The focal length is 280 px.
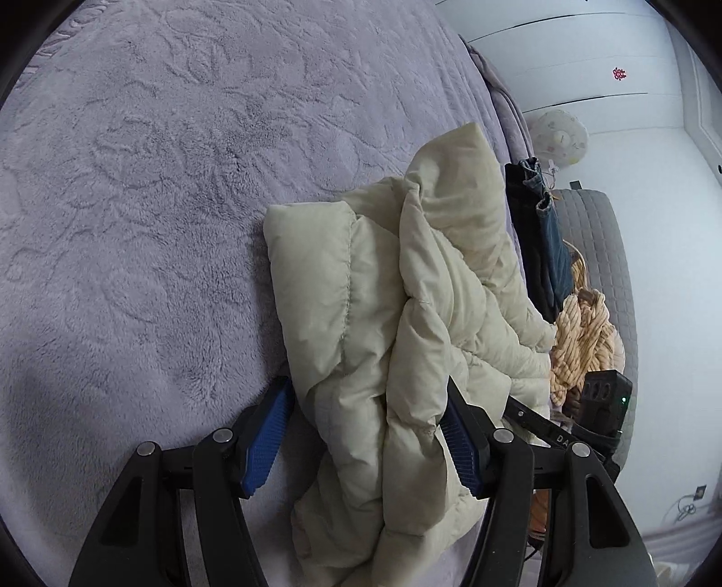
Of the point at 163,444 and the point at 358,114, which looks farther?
the point at 358,114

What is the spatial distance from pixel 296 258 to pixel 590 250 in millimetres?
1527

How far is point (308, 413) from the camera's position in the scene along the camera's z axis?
0.341 feet

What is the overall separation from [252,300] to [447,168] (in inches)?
4.11

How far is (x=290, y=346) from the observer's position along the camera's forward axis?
97mm

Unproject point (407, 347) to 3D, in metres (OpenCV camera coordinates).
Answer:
(0.015, 0.014, 0.094)

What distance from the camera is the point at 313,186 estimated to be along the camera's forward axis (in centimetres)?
12.1

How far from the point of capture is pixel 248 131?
95mm

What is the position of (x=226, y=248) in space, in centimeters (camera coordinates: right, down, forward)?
(-4.9, -2.1, 9.0)

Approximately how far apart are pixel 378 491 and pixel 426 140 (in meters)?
0.26

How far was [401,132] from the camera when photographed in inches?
7.42

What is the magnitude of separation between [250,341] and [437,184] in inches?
4.16

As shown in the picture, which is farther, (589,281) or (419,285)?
(589,281)

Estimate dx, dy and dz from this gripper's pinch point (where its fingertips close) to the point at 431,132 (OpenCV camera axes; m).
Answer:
(0.068, -0.209, 0.103)

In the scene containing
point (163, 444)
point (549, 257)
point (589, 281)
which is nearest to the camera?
point (163, 444)

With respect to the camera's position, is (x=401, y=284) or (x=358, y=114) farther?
(x=358, y=114)

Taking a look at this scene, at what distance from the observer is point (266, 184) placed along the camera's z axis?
10.3cm

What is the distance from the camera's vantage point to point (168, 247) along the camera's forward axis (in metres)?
0.07

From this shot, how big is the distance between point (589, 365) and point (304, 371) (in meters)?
1.01

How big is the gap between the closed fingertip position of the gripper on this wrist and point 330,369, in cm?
3.8

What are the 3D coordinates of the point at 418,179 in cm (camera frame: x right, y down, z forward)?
(2.5, -5.8, 11.6)

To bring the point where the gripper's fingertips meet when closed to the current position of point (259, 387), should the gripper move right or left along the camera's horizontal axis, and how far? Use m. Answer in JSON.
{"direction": "left", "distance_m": 0.039}

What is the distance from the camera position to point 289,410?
10.3cm

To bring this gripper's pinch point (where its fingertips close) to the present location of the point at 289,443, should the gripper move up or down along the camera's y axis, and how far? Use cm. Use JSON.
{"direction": "down", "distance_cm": 2.3}

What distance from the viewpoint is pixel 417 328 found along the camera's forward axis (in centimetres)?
9.5

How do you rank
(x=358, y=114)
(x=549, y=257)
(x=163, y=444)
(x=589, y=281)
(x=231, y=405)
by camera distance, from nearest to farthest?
(x=163, y=444) < (x=231, y=405) < (x=358, y=114) < (x=549, y=257) < (x=589, y=281)
